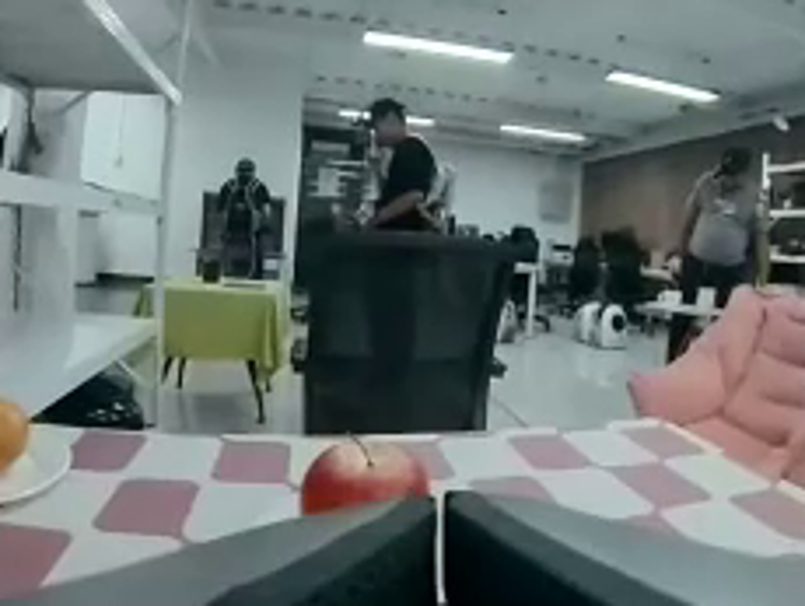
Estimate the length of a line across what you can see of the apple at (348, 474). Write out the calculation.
Actual span ≈ 7.4 cm
Opposite edges: (301, 481), (426, 463)
Span in the image = √((426 − 301)² + (481 − 463)²) = 126 px
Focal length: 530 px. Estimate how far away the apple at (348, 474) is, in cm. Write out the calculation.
Depth = focal length × actual span ÷ span in the image = 530 × 7.4 ÷ 126 = 31.1 cm
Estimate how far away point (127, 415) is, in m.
1.59
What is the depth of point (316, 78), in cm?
495.1
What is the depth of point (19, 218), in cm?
162.1
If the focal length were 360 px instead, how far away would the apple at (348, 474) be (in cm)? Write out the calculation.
Depth = focal length × actual span ÷ span in the image = 360 × 7.4 ÷ 126 = 21.1 cm
